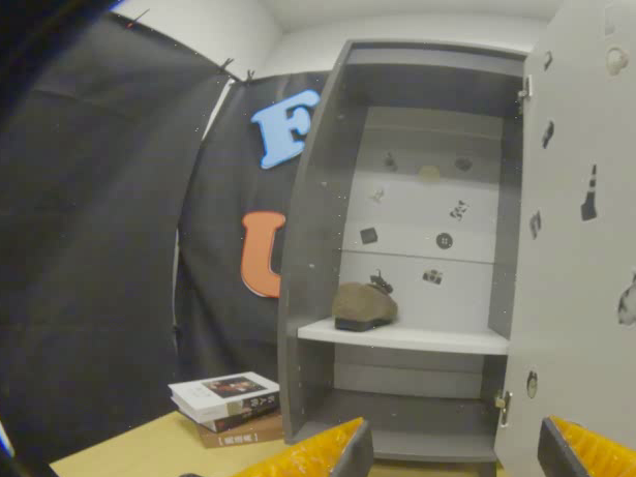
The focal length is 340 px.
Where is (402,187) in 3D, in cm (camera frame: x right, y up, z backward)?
(18.9, 13.8, -76.9)

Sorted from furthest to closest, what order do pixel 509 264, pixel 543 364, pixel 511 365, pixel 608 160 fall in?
pixel 509 264 > pixel 511 365 > pixel 543 364 > pixel 608 160

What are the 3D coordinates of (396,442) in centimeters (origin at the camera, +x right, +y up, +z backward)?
(9.6, -35.2, -41.9)

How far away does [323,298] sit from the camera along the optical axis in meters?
0.645

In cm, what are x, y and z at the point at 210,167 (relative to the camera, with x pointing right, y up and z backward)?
(-42.4, 31.3, -121.7)

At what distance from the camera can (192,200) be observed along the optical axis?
119.9 cm

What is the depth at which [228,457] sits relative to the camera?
1.707ft

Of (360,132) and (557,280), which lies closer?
(557,280)

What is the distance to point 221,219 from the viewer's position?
1.141m

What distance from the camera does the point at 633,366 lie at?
0.457ft

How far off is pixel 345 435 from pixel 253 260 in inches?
37.80

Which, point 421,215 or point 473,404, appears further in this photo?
point 421,215

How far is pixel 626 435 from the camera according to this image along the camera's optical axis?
11.9cm

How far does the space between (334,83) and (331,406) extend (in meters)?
0.668

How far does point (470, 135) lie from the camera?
2.485ft

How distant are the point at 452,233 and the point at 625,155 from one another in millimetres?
534

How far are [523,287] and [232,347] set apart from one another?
0.915m

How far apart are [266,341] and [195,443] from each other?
460 mm

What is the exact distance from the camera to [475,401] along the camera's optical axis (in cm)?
56.0

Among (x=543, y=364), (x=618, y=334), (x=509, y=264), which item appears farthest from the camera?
(x=509, y=264)

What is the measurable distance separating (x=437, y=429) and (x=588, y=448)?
481mm

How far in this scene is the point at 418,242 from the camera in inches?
28.67

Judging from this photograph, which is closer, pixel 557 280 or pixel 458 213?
pixel 557 280
